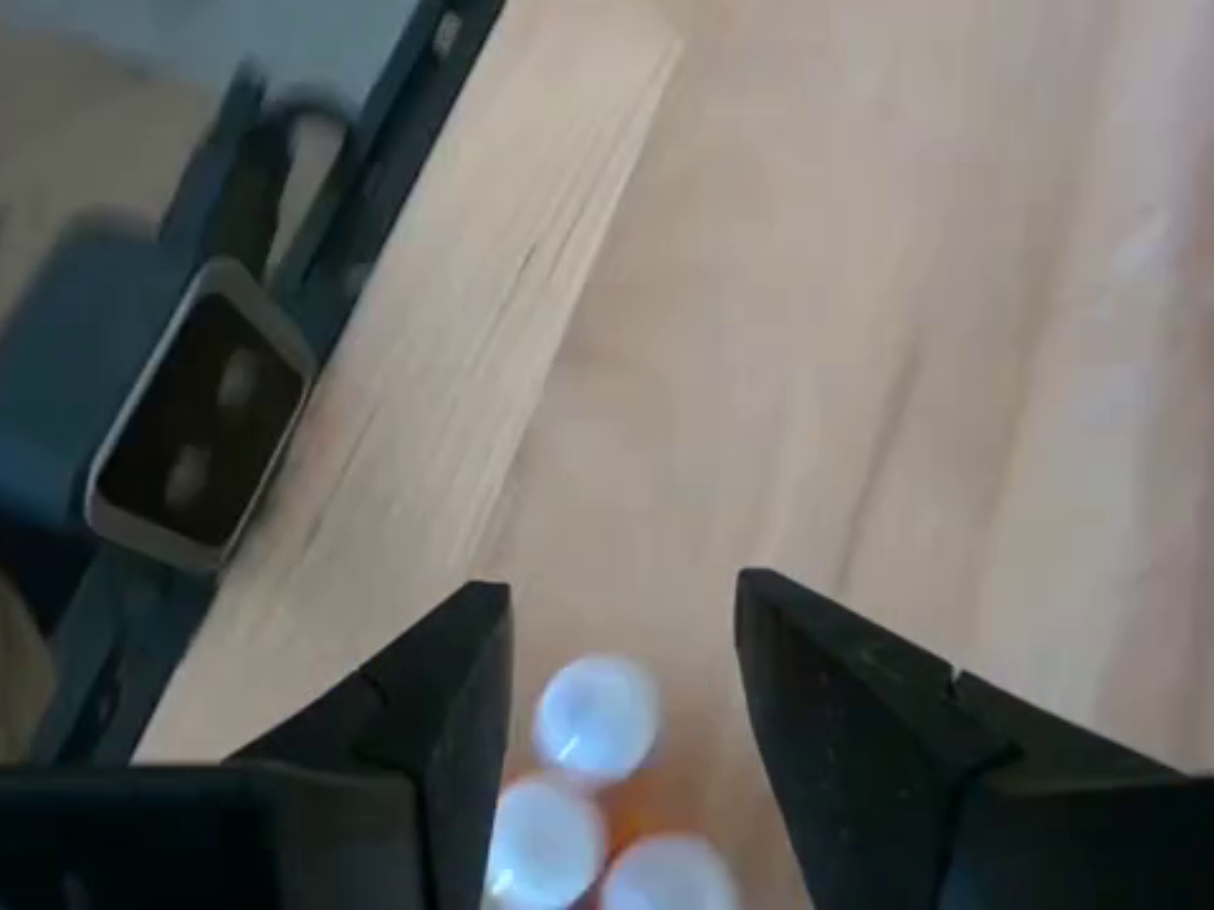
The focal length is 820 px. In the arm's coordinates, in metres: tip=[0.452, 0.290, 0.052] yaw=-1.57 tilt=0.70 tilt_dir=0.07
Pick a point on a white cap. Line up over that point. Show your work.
White cap: at (598, 721)
Going straight down, the gripper lands at: (618, 639)
Error right in the image ~ -0.004 m
Error up in the image ~ -0.016 m
Image right, in the arm's axes = (cos(yaw), sin(yaw)) = (cos(-1.57), sin(-1.57)) = (0.001, -1.000)
Image up, in the arm's axes = (-sin(yaw), cos(yaw)) = (1.000, 0.001)
Move = error right * image right + error up * image up = -0.004 * (0.001, -1.000) + (-0.016) * (1.000, 0.001) = (-0.016, 0.004) m
Goal = tip + move = (0.452, 0.290) + (-0.016, 0.004) = (0.436, 0.294) m
Distance to move = sqrt((-0.016)**2 + 0.004**2) = 0.016 m
Lined up to begin with (within 0.02 m)? 0.016 < 0.02, so yes
